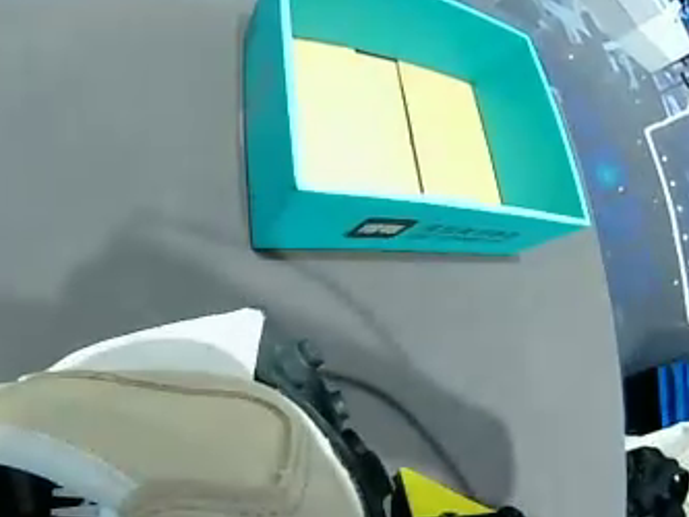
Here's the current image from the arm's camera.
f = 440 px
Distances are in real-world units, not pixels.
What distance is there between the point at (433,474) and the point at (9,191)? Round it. 55 centimetres
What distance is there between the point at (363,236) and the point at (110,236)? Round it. 25 centimetres
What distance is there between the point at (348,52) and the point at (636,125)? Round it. 329 centimetres
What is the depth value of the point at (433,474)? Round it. 44 centimetres
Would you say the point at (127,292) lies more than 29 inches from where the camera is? Nope
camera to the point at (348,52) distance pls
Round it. 56 centimetres
